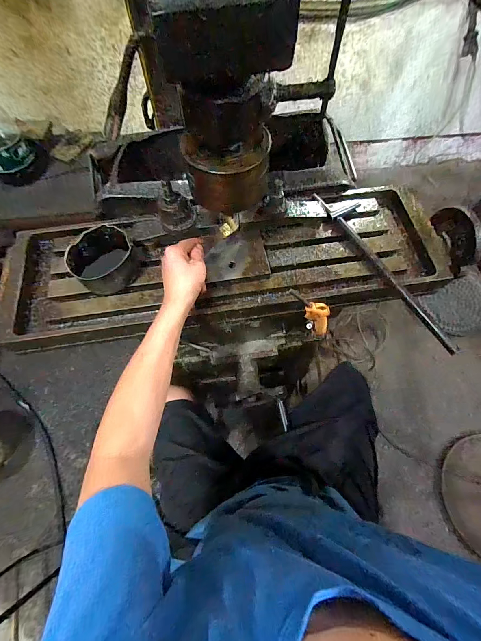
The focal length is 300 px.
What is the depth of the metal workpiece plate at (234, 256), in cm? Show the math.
Endpoints: (205, 259), (267, 259)
Actual size ~ 11.2 cm
Size in the image = 267 - 205 = 62 px
Depth = focal length * actual size / size in the image = 300 * 11.2 / 62 = 54.2 cm
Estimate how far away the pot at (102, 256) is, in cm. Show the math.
Endpoints: (81, 234), (129, 284)
Actual size ~ 12.3 cm
Size in the image = sqrt((129 - 81)**2 + (284 - 234)**2) = 69 px
Depth = focal length * actual size / size in the image = 300 * 12.3 / 69 = 53.5 cm
